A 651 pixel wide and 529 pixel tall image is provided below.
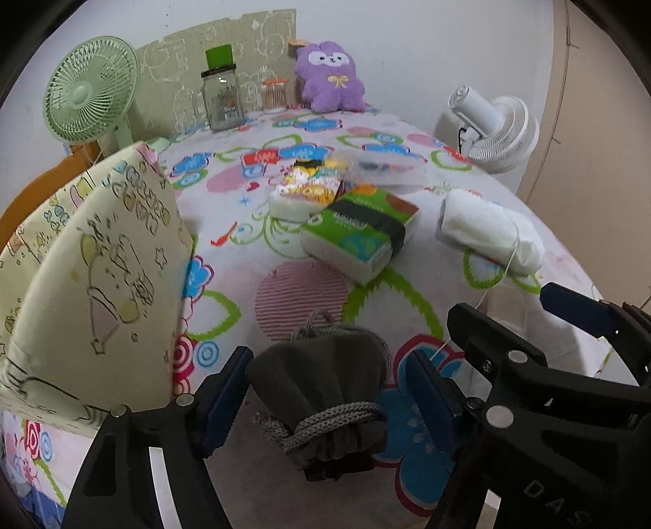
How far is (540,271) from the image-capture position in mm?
158

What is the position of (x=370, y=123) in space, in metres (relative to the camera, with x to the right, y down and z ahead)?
(0.076, -0.287, 0.375)

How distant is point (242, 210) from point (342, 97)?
389 mm

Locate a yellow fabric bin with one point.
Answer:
(81, 285)

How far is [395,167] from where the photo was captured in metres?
0.19

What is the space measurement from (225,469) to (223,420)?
0.144ft

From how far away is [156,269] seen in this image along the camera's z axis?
0.12 metres

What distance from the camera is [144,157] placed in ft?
0.34

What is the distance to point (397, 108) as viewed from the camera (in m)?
0.59

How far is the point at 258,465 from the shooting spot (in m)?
0.09

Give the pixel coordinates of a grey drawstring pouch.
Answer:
(322, 391)

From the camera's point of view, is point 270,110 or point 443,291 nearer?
point 443,291

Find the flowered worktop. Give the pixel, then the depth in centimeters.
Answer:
[285,228], 19.1 centimeters

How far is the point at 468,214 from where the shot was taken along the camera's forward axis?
0.16m

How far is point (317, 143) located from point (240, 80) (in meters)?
0.37

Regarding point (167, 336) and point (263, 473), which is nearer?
point (263, 473)

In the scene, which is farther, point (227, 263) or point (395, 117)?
point (395, 117)

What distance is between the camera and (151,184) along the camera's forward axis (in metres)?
0.11

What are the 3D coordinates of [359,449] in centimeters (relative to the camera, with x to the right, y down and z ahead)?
(1.1, 5.7, 7.2)

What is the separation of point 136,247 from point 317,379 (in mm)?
107
